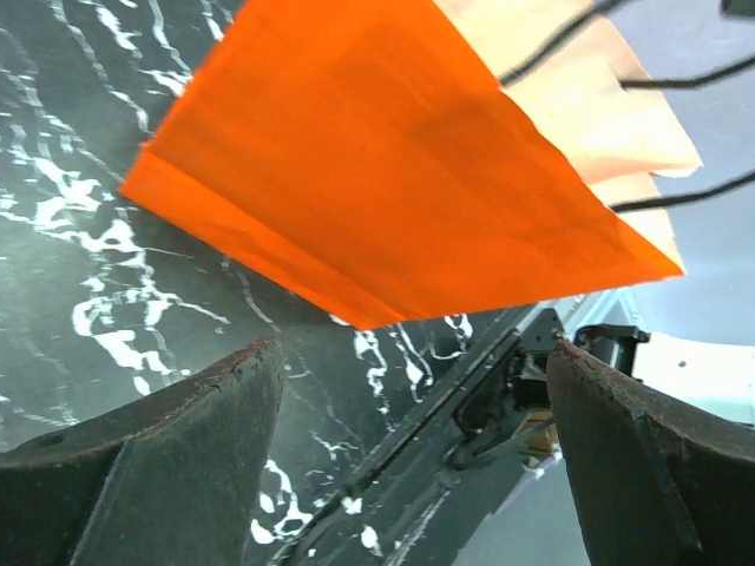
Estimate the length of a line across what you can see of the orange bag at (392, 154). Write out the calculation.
True size ≈ 20.9 cm
Opposite edges: (213, 52), (622, 284)
Apparent size = sqrt((622 - 213)^2 + (284 - 52)^2) = 470 px
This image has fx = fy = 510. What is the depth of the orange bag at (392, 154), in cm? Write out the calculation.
Depth = focal length * true size / apparent size = 510 * 20.9 / 470 = 22.7 cm
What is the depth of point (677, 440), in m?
0.076
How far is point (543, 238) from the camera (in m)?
0.238
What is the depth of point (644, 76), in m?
0.245
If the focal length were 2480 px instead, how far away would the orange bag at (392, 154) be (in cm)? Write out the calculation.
Depth = focal length * true size / apparent size = 2480 * 20.9 / 470 = 110.3 cm
